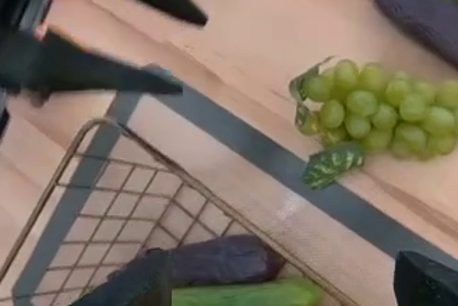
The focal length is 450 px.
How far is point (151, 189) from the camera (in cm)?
41.6
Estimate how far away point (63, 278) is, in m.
0.45
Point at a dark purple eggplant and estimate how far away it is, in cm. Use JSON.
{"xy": [419, 6], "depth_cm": 31.5}
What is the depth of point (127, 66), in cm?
23.2
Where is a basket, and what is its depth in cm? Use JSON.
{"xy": [145, 207], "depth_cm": 41.7}
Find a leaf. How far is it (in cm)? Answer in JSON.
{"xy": [338, 159], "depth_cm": 32.0}
